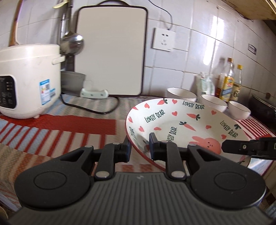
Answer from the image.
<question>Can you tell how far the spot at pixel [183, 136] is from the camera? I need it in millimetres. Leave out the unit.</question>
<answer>193</answer>
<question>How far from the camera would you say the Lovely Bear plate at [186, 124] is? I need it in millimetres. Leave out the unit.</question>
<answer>218</answer>
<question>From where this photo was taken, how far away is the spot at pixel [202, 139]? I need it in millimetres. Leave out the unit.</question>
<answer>190</answer>
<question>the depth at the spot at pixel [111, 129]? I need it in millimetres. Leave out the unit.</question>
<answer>312</answer>
